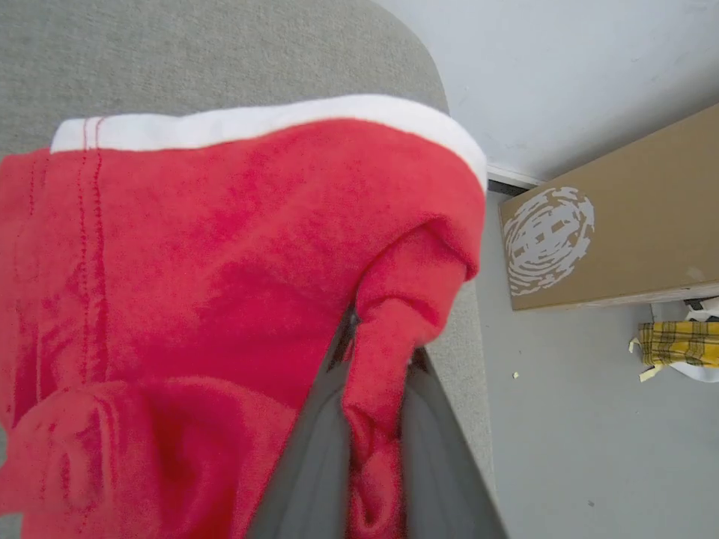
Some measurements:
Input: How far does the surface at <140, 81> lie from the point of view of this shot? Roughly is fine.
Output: Close to 0.19 metres.
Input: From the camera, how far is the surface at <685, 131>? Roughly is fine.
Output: Somewhere near 0.52 metres.
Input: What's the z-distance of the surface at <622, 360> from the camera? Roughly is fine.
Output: The surface at <622, 360> sits about 0.86 metres away.
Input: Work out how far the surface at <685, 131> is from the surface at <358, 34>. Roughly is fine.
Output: ~0.55 metres
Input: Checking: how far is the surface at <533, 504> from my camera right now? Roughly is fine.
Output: Roughly 0.68 metres.
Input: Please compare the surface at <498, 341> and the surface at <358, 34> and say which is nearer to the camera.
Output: Should be the surface at <358, 34>.
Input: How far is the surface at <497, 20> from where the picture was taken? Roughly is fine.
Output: The surface at <497, 20> sits about 0.42 metres away.
